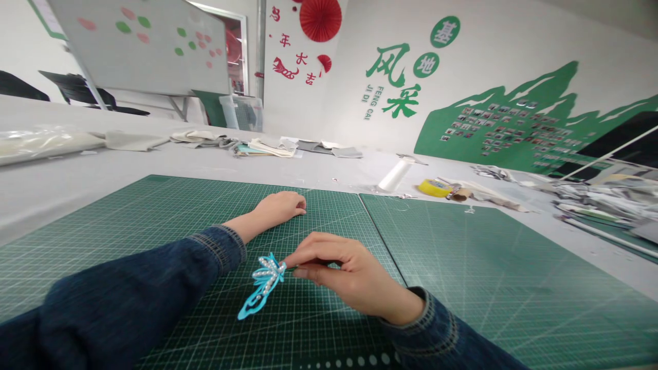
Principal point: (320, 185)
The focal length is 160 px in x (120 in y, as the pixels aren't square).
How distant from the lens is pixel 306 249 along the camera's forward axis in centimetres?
16.9

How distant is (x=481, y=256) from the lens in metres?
0.389

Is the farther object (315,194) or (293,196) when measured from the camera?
(315,194)

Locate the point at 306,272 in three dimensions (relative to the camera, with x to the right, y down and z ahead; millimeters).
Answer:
(-15, 127, 174)

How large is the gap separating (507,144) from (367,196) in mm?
6071

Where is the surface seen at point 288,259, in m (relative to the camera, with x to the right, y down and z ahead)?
(-0.033, 0.105, 0.167)

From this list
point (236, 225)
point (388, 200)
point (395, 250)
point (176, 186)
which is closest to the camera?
point (236, 225)

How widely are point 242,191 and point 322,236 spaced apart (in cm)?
34.1

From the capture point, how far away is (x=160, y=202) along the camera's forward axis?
14.29 inches

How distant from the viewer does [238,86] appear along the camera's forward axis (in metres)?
2.681

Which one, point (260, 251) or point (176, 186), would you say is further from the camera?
point (176, 186)

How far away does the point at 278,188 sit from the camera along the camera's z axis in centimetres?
49.7

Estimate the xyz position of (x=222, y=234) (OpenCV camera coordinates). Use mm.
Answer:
(-138, 94, 224)

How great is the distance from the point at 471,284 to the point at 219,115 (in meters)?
2.736

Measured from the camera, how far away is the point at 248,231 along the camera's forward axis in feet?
0.831

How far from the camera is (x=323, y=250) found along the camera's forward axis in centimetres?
16.8

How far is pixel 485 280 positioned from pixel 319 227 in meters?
0.362

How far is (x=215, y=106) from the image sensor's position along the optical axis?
191.6cm

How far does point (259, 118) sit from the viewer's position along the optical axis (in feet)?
8.658

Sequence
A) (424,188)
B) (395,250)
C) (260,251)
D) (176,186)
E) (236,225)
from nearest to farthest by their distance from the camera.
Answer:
(236,225) → (260,251) → (395,250) → (176,186) → (424,188)

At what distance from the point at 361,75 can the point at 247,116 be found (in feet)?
6.034

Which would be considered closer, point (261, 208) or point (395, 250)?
point (261, 208)

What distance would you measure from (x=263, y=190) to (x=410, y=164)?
1.618 ft
